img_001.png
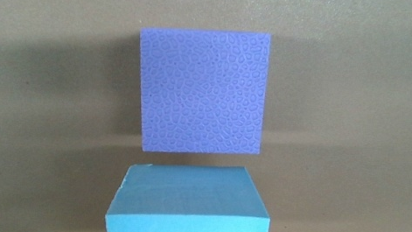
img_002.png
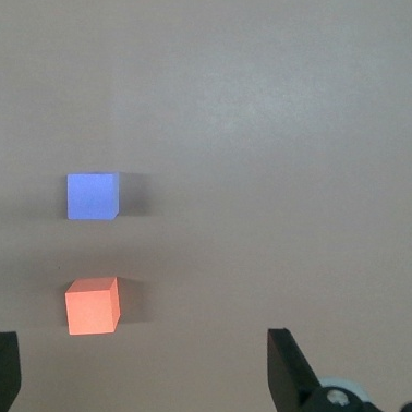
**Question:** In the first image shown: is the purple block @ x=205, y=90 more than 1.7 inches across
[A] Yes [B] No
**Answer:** [A] Yes

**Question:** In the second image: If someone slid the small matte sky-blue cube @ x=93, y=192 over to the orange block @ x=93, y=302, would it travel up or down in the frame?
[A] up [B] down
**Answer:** [B] down

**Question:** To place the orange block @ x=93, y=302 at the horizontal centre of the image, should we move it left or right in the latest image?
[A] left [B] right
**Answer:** [B] right

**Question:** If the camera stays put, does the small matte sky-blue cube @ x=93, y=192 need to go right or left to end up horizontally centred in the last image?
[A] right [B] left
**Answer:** [A] right

